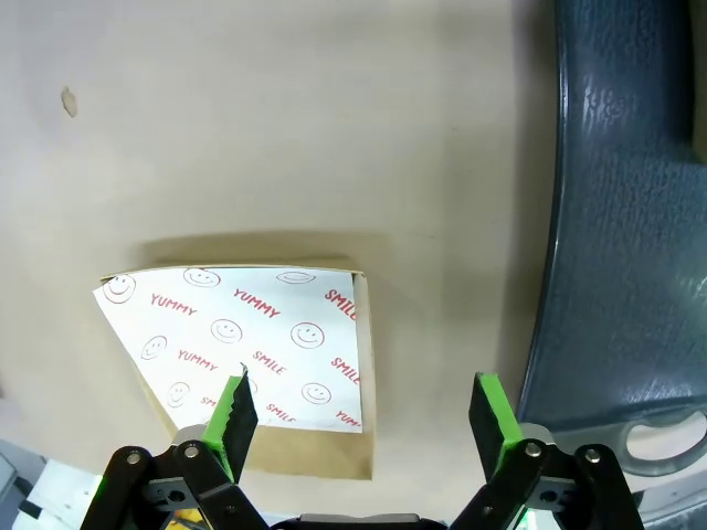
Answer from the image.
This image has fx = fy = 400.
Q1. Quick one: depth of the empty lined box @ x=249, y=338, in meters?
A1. Close to 0.214 meters.

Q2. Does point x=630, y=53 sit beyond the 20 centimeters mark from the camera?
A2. no

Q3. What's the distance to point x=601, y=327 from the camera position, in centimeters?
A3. It's 18.6 centimeters away.

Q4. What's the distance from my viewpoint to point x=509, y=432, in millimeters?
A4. Maybe 98 millimeters.

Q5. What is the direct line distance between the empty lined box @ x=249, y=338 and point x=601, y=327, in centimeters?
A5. roughly 19.3 centimeters

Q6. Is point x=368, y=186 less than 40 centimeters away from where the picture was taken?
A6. yes

